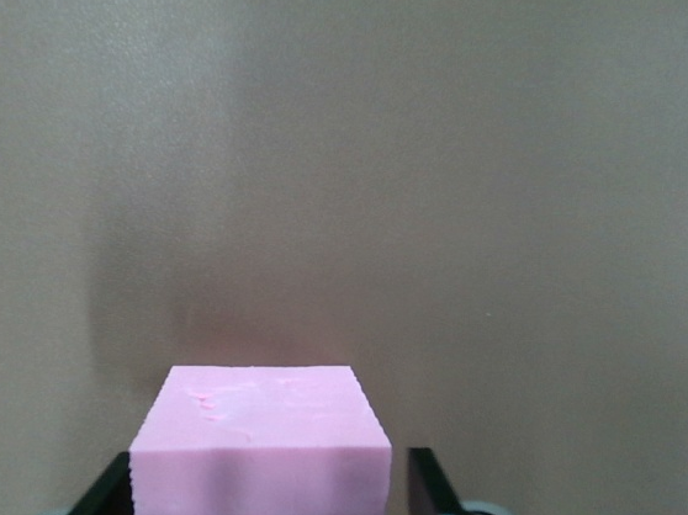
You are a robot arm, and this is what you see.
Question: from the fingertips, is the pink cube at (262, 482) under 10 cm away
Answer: Yes.

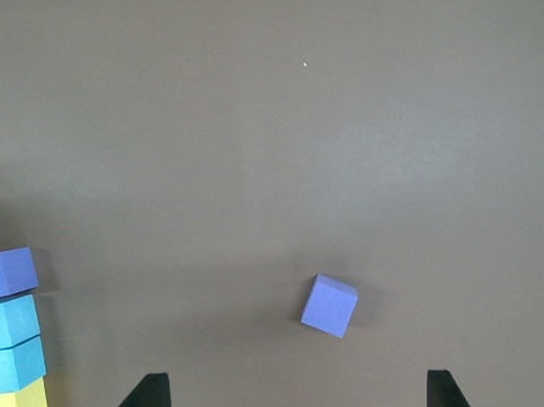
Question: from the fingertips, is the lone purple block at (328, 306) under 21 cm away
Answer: No.

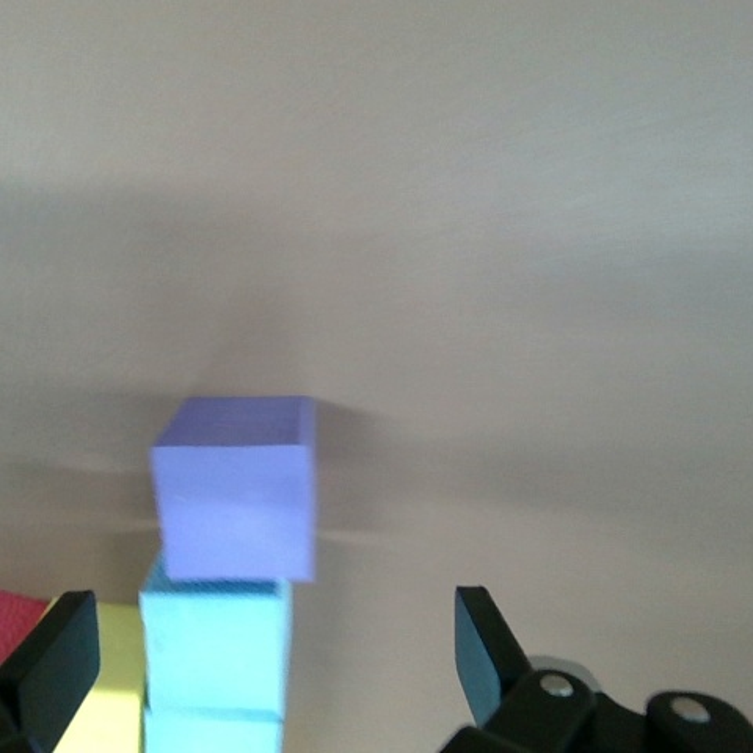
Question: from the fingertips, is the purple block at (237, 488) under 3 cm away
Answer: No.

